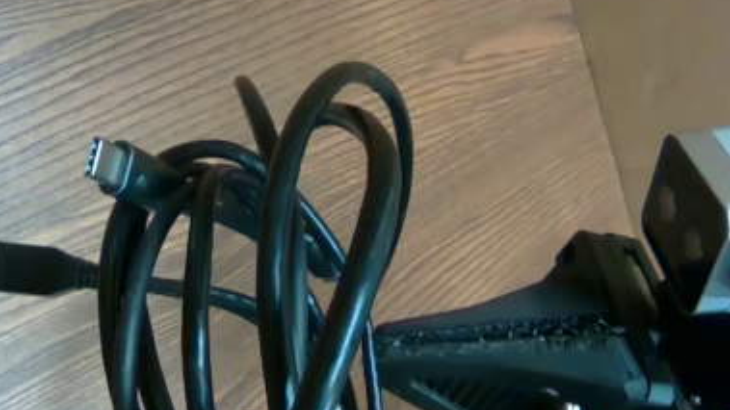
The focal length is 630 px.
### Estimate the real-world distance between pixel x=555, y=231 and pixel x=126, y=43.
55.1cm

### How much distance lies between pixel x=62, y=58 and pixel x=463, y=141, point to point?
41.2cm

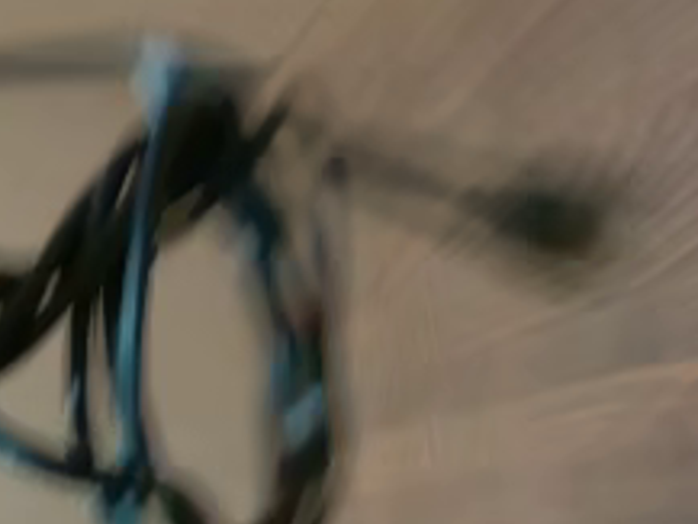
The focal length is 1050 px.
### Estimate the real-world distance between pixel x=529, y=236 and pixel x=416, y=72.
18.0cm

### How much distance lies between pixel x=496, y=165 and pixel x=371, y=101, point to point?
19.0cm

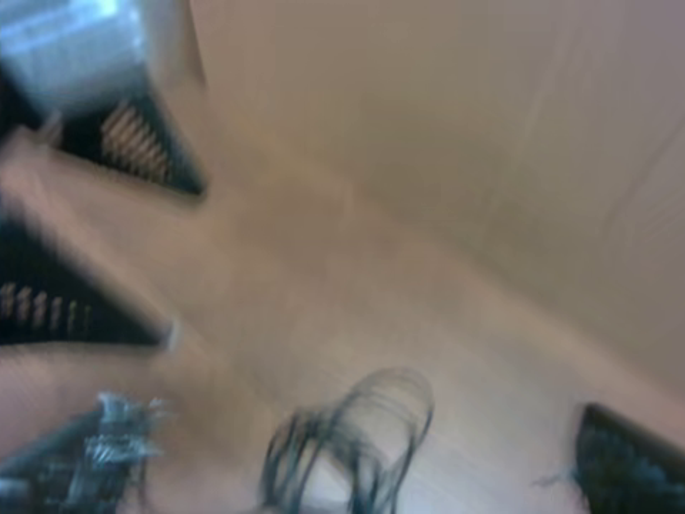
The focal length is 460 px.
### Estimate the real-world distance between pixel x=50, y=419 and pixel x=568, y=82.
72.8cm

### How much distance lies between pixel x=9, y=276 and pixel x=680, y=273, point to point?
60.8cm

